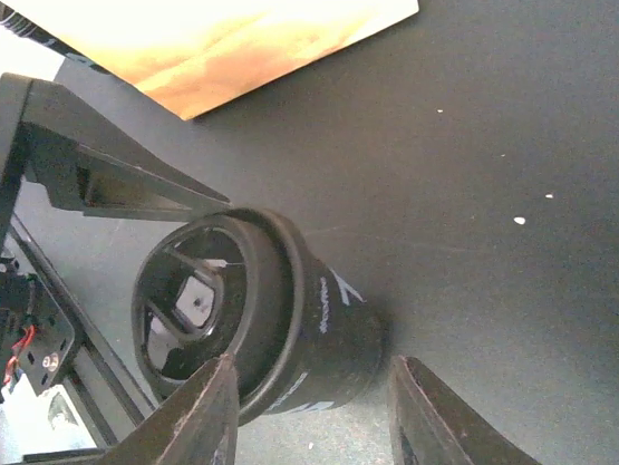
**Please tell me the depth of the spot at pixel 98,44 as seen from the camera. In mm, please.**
286 mm

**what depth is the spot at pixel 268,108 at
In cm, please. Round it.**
33 cm

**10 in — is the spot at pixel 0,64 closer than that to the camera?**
No

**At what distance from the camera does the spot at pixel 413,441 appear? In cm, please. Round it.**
8 cm

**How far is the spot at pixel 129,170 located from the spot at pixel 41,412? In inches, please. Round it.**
13 in

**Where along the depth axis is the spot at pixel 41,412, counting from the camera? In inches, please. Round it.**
15 in

